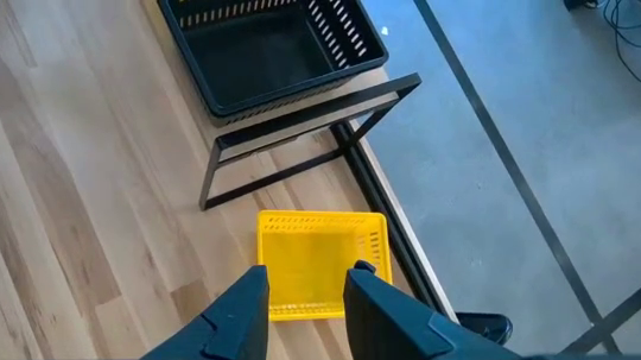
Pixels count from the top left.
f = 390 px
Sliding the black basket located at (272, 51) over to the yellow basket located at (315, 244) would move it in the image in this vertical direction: down.
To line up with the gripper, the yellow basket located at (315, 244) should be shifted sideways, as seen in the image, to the left.
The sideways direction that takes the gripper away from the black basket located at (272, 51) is right.
